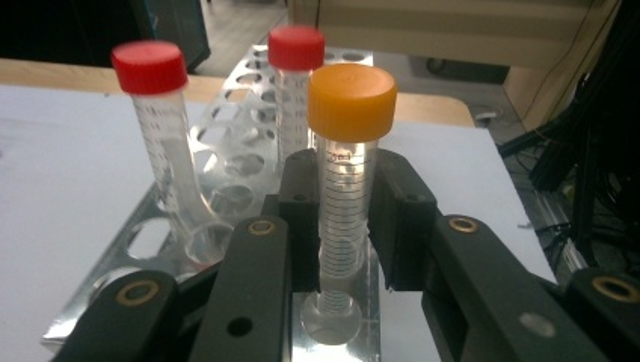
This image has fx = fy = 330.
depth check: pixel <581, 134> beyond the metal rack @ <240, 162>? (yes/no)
yes

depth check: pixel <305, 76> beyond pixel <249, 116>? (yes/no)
no

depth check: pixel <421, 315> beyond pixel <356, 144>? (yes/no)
yes

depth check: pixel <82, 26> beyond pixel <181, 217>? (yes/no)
yes

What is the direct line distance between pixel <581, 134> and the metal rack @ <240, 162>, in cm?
128.3 centimetres

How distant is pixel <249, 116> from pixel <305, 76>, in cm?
7.9 centimetres

